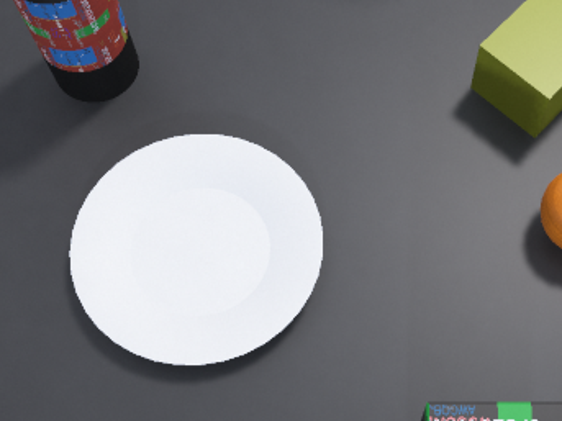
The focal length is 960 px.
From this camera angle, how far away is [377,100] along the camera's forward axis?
69.9 centimetres

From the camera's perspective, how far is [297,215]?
25.66 inches

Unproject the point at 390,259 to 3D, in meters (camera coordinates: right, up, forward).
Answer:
(0.074, -0.033, 0.648)

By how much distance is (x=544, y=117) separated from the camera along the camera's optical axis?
655 mm

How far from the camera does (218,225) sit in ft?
2.171

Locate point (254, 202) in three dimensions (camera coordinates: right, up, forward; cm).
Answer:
(-1.7, 0.5, 66.5)

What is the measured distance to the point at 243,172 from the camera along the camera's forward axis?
0.669 meters

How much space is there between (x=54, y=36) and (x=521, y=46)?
1.002 ft

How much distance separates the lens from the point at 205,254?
0.654 meters

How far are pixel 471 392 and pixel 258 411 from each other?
13.7 cm

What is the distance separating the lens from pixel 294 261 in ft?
2.098

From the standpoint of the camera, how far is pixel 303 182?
2.159 feet
